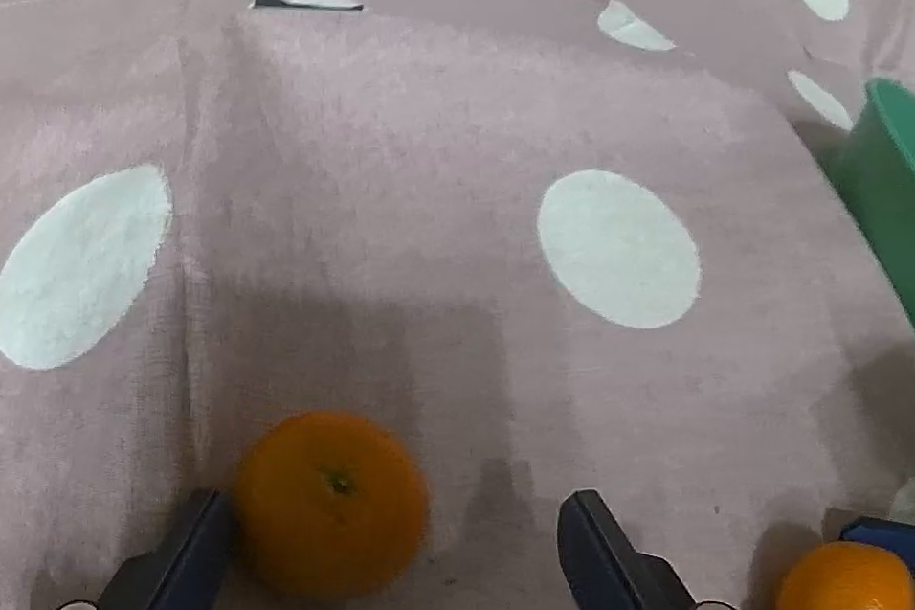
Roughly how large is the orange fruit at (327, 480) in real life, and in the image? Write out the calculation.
Physical size ~ 4.1 cm
Edge pixels: (315, 411), (348, 596)
Size in pixels = sqrt((348 - 315)**2 + (596 - 411)**2) = 188 px
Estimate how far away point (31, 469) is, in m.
0.12
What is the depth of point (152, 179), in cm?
15.6
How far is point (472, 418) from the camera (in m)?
0.17
